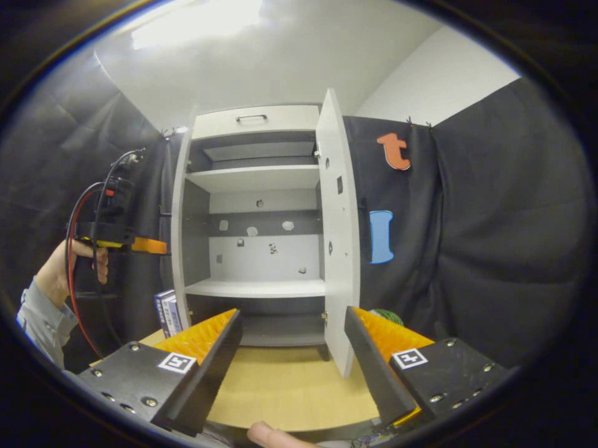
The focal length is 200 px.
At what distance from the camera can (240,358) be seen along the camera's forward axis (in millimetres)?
585

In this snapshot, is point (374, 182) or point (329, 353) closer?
point (329, 353)

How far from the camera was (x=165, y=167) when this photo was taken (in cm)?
100.9

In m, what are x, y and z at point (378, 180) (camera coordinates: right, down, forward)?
(0.424, -0.262, 0.982)

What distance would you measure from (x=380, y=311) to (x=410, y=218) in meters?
0.567

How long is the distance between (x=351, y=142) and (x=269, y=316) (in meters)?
1.125

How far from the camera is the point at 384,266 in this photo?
3.166 ft

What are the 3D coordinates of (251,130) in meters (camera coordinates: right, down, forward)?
(-0.162, -0.374, 0.620)

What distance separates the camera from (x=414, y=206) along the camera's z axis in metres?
0.956

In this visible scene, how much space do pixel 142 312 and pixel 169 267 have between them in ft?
1.193

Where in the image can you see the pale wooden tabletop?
(283, 385)

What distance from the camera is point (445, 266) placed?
869 mm

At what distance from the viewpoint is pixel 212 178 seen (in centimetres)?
65.0

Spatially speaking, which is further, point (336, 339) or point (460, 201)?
point (460, 201)

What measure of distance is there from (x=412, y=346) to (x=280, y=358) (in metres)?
0.739

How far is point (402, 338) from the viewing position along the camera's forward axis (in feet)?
0.288

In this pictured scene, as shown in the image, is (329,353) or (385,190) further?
(385,190)

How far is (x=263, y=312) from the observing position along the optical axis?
33.75 inches
